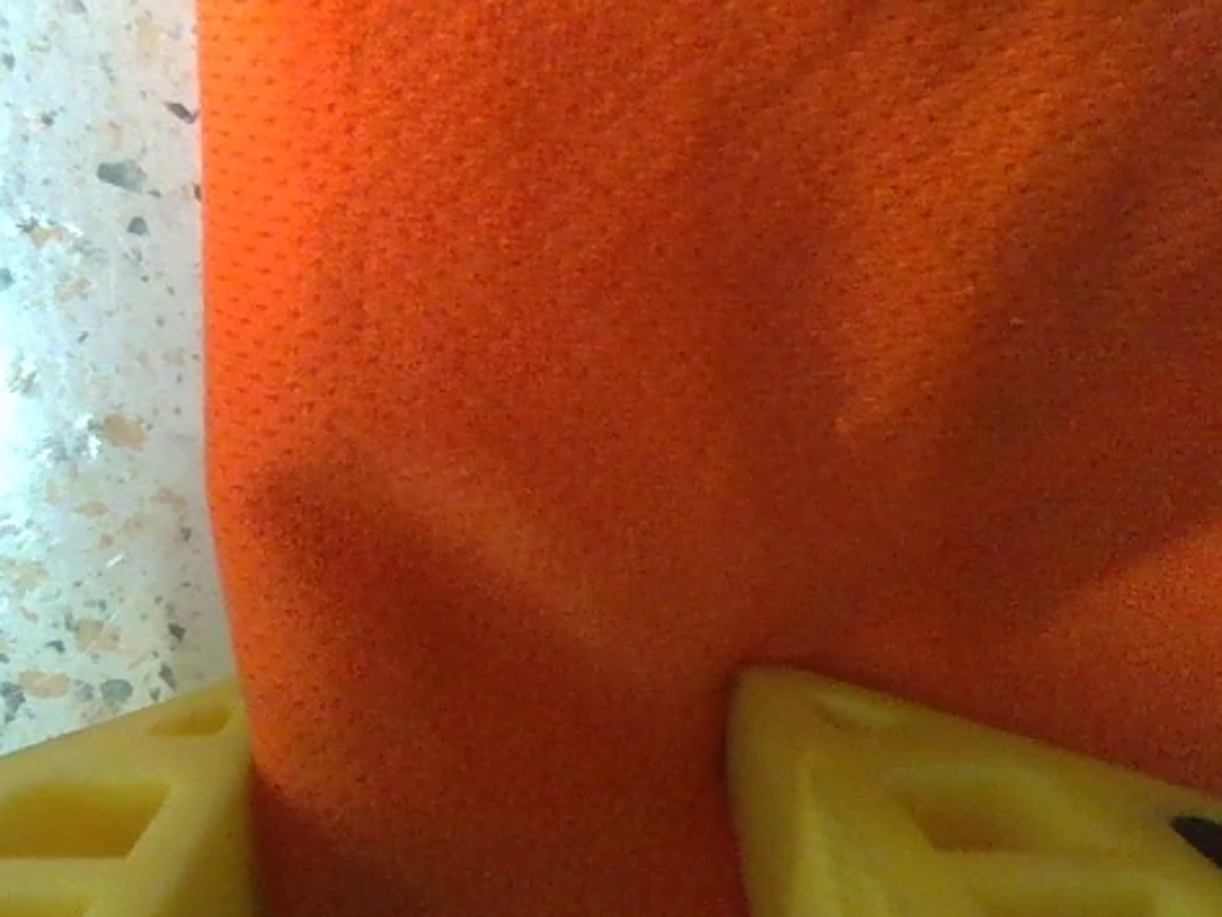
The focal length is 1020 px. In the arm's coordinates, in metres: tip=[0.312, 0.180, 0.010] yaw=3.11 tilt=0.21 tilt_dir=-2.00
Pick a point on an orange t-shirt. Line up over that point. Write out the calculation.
Orange t-shirt: at (706, 231)
Going straight down, the gripper lands at: (520, 716)
Offset right in the picture ≈ 0.014 m
Offset up in the picture ≈ 0.045 m
Picture right, in the arm's axes = (cos(yaw), sin(yaw)) = (cos(3.11), sin(3.11)) = (-1.000, 0.032)
Picture up, in the arm's axes = (-sin(yaw), cos(yaw)) = (-0.032, -1.000)
Move = offset right × picture right + offset up × picture up = 0.014 × (-1.000, 0.032) + 0.045 × (-0.032, -1.000) = (-0.015, -0.045) m
New position = tip + move = (0.312, 0.180) + (-0.015, -0.045) = (0.297, 0.135) m
Distance to move = √((-0.015)² + (-0.045)²) = 0.047 m
Lined up before moving (within 0.02 m)? 0.047 ≥ 0.02, so no
